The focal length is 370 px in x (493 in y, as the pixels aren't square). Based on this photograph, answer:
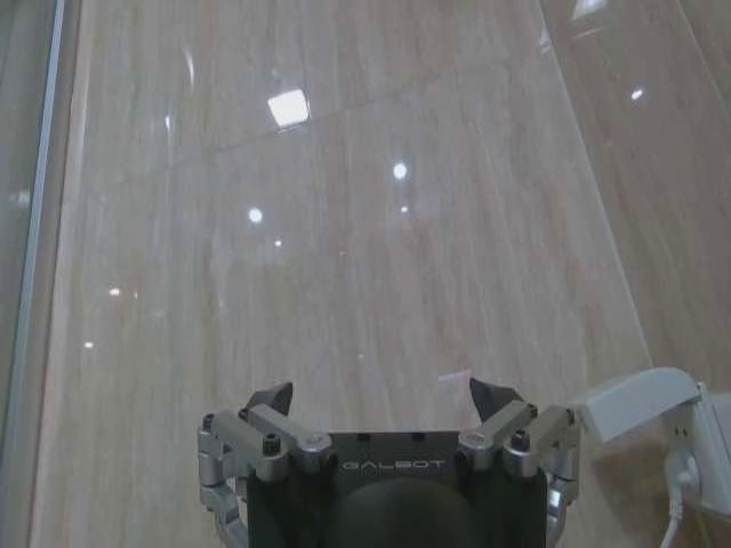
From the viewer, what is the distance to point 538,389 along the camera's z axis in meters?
0.532

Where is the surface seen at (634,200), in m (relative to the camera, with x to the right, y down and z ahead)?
(0.355, -0.081, 0.500)

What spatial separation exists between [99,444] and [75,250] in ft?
1.015

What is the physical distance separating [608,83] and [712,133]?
184 millimetres

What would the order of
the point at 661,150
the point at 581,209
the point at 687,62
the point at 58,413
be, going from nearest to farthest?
the point at 687,62, the point at 661,150, the point at 581,209, the point at 58,413

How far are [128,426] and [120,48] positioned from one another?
0.665m

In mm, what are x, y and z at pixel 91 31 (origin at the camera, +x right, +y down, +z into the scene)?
(-683, -456, 900)

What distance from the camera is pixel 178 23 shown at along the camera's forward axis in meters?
0.850

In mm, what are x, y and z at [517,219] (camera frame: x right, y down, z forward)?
(236, -73, 598)

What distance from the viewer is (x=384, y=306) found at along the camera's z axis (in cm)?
60.1

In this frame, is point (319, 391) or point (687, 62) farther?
point (319, 391)

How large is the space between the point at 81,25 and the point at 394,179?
867 mm

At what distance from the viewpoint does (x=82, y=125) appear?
0.827 m

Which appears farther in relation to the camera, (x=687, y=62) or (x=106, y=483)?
(x=106, y=483)

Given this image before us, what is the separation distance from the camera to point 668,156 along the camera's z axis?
1.397 ft

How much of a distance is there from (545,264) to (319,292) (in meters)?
0.361

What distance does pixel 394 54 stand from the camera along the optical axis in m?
0.717

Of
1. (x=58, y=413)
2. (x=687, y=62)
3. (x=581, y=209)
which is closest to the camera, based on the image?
(x=687, y=62)

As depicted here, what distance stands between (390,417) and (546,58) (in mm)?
537

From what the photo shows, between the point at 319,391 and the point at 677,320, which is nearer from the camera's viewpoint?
the point at 677,320

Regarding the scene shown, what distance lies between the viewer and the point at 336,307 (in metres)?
0.615

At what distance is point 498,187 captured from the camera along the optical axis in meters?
0.616

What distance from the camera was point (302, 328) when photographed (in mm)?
616
